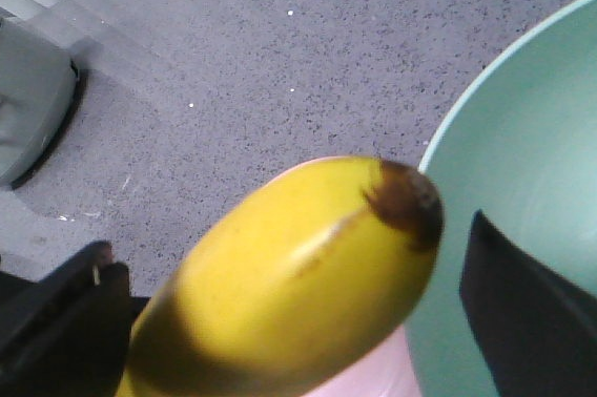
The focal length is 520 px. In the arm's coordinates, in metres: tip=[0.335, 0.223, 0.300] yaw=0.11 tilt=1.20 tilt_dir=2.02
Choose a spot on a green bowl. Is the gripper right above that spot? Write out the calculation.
Green bowl: at (525, 150)
Going straight down, the gripper lands at: (296, 274)
Offset right in the picture ≈ 0.032 m
Offset up in the picture ≈ 0.087 m
Picture right, in the arm's axes = (cos(yaw), sin(yaw)) = (cos(0.11), sin(0.11)) = (0.994, 0.110)
Picture up, in the arm's axes = (-sin(yaw), cos(yaw)) = (-0.110, 0.994)
Move = offset right · picture right + offset up · picture up = 0.032 · (0.994, 0.110) + 0.087 · (-0.110, 0.994) = (0.022, 0.090) m
New position = tip + move = (0.335, 0.223) + (0.022, 0.090) = (0.357, 0.313) m
Length of the move = √(0.022² + 0.090²) = 0.093 m
Lined up (within 0.02 m)? 0.093 ≥ 0.02, so no
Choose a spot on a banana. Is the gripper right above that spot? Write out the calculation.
Banana: at (317, 266)
Going straight down, the gripper lands at: (296, 274)
Offset right in the picture ≈ 0.024 m
Offset up in the picture ≈ -0.015 m
Picture right, in the arm's axes = (cos(yaw), sin(yaw)) = (cos(0.11), sin(0.11)) = (0.994, 0.110)
Picture up, in the arm's axes = (-sin(yaw), cos(yaw)) = (-0.110, 0.994)
Move = offset right · picture right + offset up · picture up = 0.024 · (0.994, 0.110) + (-0.015) · (-0.110, 0.994) = (0.026, -0.012) m
New position = tip + move = (0.335, 0.223) + (0.026, -0.012) = (0.361, 0.211) m
Length of the move = √(0.026² + (-0.012)²) = 0.029 m
Lined up (within 0.02 m)? 0.029 ≥ 0.02, so no
